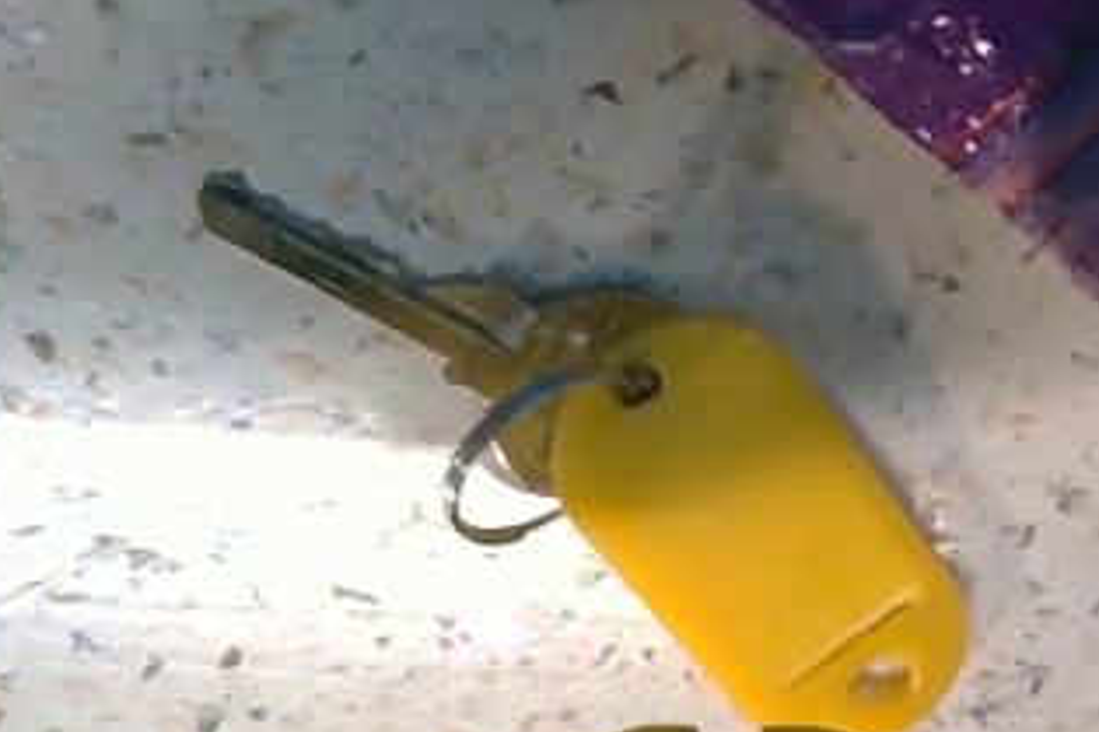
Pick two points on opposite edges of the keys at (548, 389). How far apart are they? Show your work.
True size ≈ 7.4 cm
Edge pixels: (223, 176), (964, 662)
Size in the image = √((964 - 223)² + (662 - 176)²) = 886 px
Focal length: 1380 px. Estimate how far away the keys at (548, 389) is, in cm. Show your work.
Distance = focal length · true size / size in the image = 1380 · 7.4 / 886 = 11.5 cm
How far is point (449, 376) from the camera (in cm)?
10.8
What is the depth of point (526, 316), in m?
0.107
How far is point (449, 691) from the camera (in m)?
0.121
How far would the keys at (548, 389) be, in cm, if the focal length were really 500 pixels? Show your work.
Distance = focal length · true size / size in the image = 500 · 7.4 / 886 = 4.2 cm
